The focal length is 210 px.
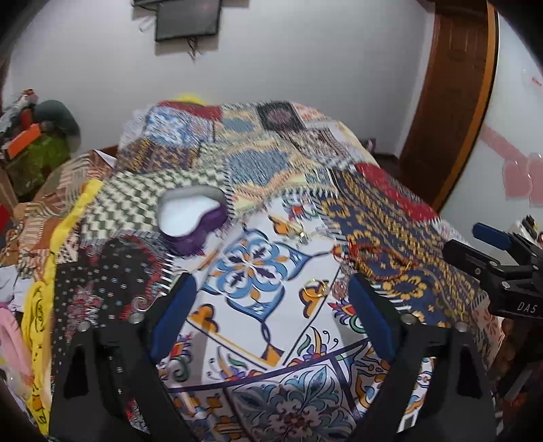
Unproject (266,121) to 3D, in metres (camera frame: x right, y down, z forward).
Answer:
(-0.021, -0.365, 0.718)

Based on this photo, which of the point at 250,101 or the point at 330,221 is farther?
the point at 250,101

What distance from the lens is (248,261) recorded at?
0.624ft

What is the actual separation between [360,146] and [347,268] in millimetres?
598

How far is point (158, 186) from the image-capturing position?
318 mm

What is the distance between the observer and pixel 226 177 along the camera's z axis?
0.34m

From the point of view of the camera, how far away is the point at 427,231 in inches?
9.79

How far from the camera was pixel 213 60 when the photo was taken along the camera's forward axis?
1020 millimetres

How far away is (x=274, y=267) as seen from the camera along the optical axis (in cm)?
18.6

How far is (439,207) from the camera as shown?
1003 millimetres

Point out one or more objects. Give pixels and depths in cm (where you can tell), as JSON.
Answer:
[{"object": "heart box", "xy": [191, 218], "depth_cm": 25.1}, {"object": "gold ring", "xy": [314, 289]}, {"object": "quilt", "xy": [257, 340], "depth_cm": 12.3}]

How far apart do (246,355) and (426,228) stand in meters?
0.30

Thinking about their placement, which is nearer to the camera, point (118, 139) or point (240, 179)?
point (240, 179)

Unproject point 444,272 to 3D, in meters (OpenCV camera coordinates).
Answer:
(0.189, 0.058, 0.164)

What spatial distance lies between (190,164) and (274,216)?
288mm

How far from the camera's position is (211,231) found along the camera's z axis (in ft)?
0.86

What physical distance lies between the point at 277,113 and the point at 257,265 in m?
0.71

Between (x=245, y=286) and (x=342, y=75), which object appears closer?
(x=245, y=286)
